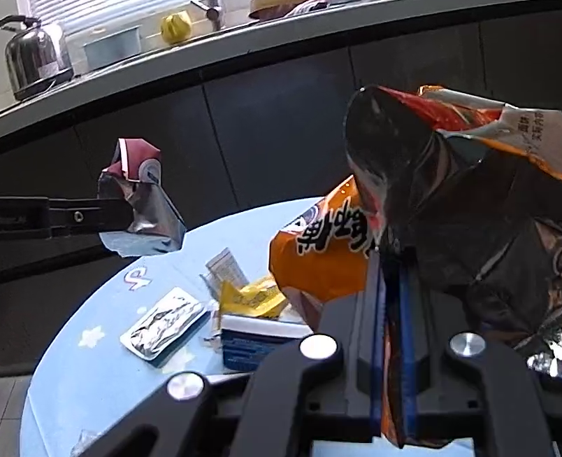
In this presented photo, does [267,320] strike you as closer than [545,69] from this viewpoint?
Yes

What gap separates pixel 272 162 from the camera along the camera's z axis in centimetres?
100.0

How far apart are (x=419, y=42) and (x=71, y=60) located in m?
1.174

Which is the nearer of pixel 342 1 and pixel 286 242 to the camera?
pixel 286 242

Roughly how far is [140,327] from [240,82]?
628 mm

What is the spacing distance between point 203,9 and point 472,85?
2.766ft

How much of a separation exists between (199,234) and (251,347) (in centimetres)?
32.6

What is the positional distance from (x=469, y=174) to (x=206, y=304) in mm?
401

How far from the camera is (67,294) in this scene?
1.143m

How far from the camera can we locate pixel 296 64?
0.899 m

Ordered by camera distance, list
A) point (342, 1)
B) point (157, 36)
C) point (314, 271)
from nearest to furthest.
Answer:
point (314, 271)
point (342, 1)
point (157, 36)

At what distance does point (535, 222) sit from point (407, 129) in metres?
0.048

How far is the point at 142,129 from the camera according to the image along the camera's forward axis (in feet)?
3.097

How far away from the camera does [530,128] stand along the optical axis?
11.2 centimetres

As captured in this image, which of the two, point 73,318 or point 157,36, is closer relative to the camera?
point 73,318

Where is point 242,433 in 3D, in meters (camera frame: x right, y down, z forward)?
(-0.008, 0.034, 0.067)

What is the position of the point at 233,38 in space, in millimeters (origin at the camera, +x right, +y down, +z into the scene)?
(-116, -397, 859)

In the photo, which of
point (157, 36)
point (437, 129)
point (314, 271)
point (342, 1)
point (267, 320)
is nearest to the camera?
point (437, 129)

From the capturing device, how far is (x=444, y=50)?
897mm

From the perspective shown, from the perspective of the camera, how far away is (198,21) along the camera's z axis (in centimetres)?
129.1

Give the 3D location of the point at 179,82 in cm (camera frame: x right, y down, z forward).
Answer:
(-23.8, -31.0, 90.6)

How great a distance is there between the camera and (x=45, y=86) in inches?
44.29

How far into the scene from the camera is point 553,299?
11.3 centimetres
